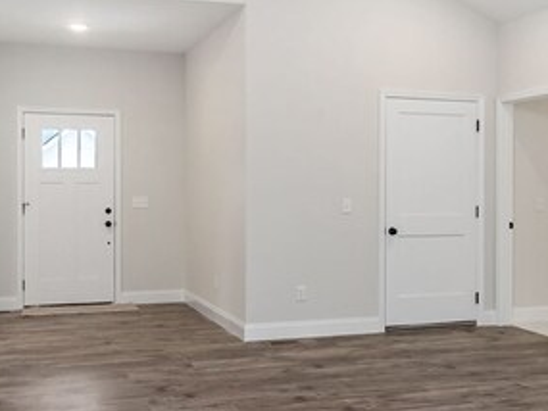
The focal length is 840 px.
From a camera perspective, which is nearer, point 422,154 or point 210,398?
point 210,398

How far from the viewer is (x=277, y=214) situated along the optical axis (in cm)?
702

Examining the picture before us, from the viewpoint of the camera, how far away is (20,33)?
847 centimetres

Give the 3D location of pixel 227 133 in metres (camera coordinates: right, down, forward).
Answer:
(-0.40, -0.64, 7.57)

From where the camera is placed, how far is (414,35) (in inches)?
290

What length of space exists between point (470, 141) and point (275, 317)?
238 centimetres

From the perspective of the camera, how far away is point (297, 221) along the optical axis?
7.07 metres

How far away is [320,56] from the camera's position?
7.14 meters

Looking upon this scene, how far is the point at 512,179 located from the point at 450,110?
2.85 feet

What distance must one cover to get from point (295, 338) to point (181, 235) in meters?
2.99

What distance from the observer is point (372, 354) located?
6.37 meters

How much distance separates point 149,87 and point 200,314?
263 cm

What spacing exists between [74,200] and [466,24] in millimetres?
4562

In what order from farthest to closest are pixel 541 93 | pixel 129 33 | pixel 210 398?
pixel 129 33, pixel 541 93, pixel 210 398

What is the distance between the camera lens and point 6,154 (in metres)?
9.06

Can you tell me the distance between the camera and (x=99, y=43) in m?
8.95

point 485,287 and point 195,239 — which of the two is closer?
point 485,287

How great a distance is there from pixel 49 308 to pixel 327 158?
377 cm

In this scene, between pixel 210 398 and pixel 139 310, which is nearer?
pixel 210 398

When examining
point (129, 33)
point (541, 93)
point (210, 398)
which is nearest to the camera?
point (210, 398)

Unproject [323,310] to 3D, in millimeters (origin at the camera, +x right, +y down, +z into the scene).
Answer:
(429, 885, 7149)

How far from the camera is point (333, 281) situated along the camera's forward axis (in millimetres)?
7163

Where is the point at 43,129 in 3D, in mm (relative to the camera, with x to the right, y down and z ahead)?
(-2415, -806, 9218)
